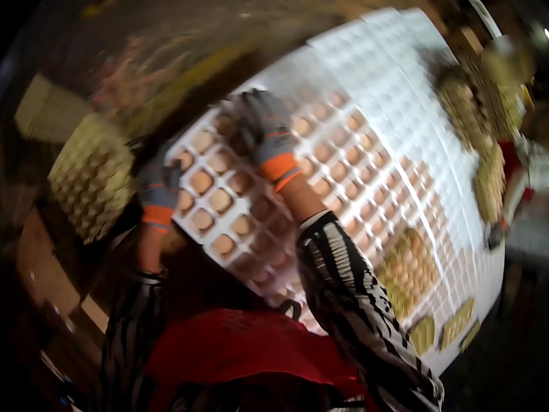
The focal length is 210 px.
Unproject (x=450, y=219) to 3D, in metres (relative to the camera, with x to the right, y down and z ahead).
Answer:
(0.652, 0.056, 0.580)

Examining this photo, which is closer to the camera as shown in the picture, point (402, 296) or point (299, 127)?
point (299, 127)

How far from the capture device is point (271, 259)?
0.47 metres

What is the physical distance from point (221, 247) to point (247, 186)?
0.499 feet

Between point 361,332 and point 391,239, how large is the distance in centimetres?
39.1

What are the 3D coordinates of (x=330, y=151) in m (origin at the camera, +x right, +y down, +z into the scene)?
(0.125, -0.123, 0.453)

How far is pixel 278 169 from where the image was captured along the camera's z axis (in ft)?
1.08

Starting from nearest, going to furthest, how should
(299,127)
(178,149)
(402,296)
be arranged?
(178,149), (299,127), (402,296)

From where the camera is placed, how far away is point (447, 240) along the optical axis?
1.957 feet

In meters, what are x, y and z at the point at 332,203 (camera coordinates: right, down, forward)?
(0.134, -0.006, 0.473)

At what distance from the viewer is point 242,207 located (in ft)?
1.39

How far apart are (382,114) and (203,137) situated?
45.3cm

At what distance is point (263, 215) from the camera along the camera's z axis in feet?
1.50

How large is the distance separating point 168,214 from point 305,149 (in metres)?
0.30

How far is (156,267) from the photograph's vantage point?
31.8 cm

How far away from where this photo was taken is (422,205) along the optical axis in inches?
21.23

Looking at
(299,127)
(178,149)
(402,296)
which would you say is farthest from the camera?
(402,296)

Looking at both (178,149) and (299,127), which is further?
(299,127)

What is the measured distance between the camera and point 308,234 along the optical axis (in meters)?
0.32

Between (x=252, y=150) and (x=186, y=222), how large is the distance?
8.11 inches

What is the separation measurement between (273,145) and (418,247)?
0.50 m

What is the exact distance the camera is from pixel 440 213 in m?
0.56

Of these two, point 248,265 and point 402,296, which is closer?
point 248,265
